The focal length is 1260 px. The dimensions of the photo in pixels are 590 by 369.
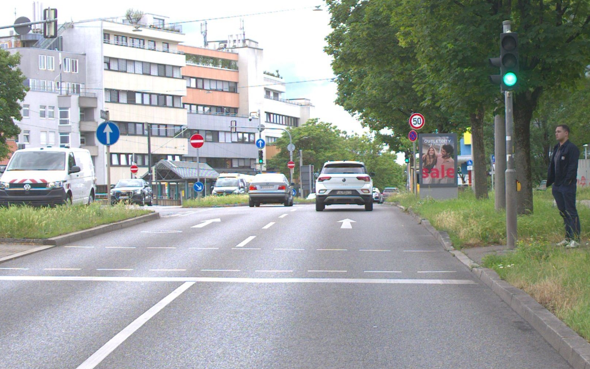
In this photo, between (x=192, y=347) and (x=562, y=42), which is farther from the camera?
(x=562, y=42)

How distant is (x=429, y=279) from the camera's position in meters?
15.4

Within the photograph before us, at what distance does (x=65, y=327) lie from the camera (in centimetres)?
1106

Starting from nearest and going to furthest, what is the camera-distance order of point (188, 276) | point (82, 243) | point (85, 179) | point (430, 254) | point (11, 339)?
point (11, 339), point (188, 276), point (430, 254), point (82, 243), point (85, 179)

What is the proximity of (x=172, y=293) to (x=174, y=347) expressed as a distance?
12.8 feet

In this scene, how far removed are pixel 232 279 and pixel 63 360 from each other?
6.16 m

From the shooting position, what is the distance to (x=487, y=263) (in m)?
17.1

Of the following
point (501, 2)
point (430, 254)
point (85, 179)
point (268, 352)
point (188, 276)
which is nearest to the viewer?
point (268, 352)

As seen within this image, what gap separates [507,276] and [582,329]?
512 centimetres

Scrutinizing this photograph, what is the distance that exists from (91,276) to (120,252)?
160 inches

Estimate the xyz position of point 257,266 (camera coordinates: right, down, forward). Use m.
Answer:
(-0.51, 1.11, 17.16)

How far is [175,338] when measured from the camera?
1031cm

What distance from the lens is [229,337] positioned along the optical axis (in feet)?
34.2

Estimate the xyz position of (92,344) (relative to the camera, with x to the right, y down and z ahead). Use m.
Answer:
(-1.58, 1.24, 9.88)

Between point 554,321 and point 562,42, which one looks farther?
point 562,42

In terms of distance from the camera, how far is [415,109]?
2269 inches

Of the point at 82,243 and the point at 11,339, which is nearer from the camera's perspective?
the point at 11,339

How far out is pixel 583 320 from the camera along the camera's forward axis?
380 inches

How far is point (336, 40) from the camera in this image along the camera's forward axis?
3614 centimetres

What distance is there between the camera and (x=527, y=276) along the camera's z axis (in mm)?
14020

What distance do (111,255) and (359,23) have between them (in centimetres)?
1606

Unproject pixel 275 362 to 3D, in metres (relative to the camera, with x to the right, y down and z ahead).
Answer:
(-0.14, 1.28, 9.16)

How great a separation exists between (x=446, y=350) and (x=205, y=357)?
6.08 ft
